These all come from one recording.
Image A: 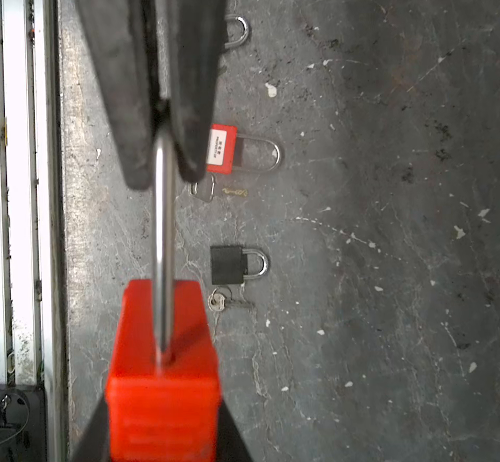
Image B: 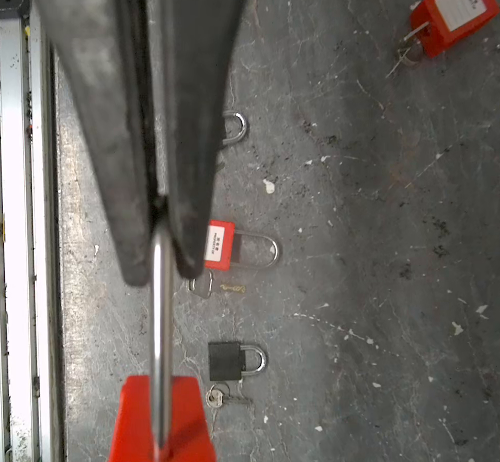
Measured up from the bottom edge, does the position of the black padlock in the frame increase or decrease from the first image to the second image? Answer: decrease
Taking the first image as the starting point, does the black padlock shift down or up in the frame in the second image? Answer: down
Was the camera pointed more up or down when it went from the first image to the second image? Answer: up
